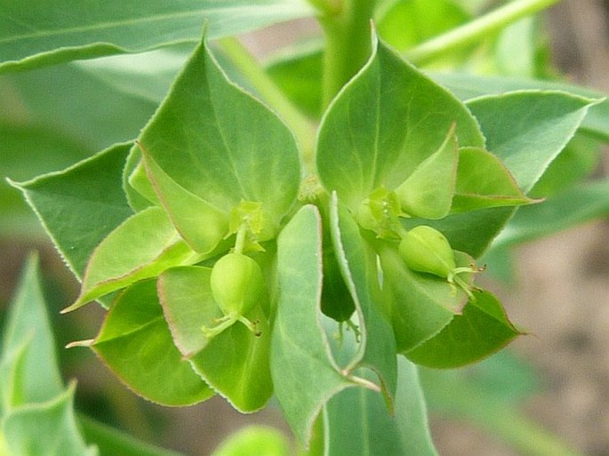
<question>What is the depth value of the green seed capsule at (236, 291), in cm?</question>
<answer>6.9 centimeters.</answer>
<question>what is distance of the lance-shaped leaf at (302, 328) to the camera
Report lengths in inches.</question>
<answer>2.6 inches.</answer>
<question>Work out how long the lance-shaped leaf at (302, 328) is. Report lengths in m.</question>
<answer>0.011 meters.</answer>
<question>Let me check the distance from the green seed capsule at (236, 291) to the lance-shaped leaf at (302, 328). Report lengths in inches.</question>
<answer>0.2 inches.</answer>
